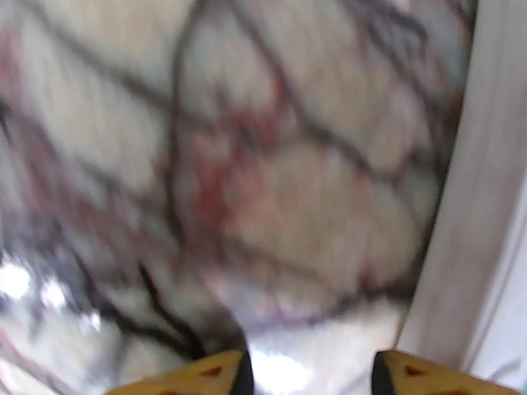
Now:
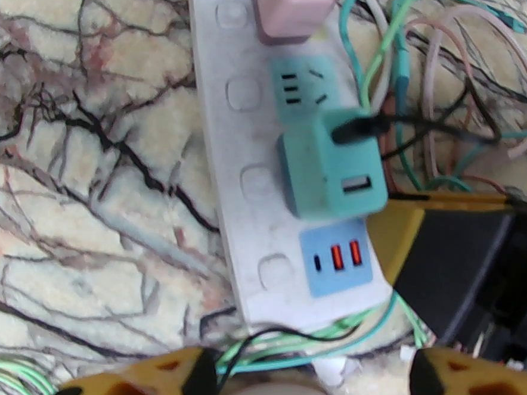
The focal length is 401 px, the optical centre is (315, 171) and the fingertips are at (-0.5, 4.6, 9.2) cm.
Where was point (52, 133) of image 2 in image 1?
[89, 334]
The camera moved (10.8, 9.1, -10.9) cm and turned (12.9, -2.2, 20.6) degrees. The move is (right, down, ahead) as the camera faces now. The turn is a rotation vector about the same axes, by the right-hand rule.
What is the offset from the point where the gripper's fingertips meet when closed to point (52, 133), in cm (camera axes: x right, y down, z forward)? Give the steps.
In image 1: (89, 334)
Lens distortion: too large to triangulate
Estimated depth ≈ 17.5 cm
Right of the camera ≈ -13.9 cm
Down from the camera ≈ -2.0 cm
From the fingertips = (right, down, depth) - fingertips = (-13.9, -2.0, 17.5) - (-0.5, 4.6, 9.2) = (-13.4, -6.6, 8.3) cm
Would closing now pinch that exact spot? no
